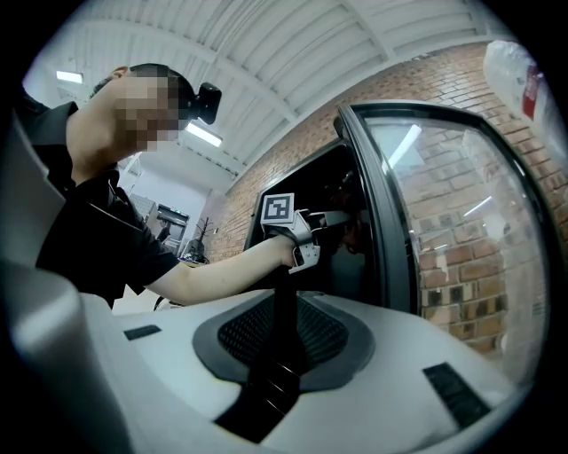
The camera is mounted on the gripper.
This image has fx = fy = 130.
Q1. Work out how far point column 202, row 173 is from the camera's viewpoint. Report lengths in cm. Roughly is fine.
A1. 254

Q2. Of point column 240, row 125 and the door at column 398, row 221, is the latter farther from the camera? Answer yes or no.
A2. No

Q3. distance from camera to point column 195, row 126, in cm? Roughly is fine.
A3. 145

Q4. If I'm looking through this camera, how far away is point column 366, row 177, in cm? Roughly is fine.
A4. 11

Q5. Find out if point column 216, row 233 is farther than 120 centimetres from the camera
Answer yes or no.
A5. Yes

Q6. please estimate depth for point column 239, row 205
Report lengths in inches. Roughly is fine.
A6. 71

